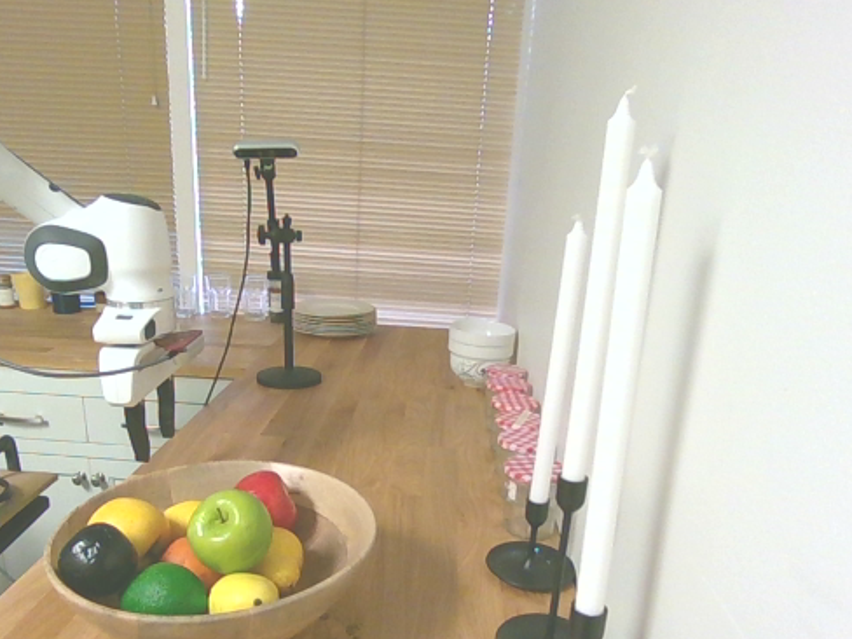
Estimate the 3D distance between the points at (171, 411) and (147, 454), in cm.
9.7
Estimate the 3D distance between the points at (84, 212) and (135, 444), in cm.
30.7
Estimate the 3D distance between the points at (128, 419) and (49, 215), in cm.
31.2
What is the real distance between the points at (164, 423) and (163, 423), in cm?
0.3
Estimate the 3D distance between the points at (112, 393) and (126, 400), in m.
0.02
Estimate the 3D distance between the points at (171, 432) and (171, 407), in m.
0.04
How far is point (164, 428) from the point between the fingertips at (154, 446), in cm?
4.2
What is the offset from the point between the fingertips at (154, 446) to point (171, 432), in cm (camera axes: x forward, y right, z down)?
3.5, 1.4, -1.9
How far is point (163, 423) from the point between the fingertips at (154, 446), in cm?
4.5
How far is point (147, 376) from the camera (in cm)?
91.0
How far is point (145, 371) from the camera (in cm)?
90.4
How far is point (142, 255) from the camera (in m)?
0.86
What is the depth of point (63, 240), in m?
0.84
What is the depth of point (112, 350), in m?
0.86
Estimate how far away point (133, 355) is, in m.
0.85
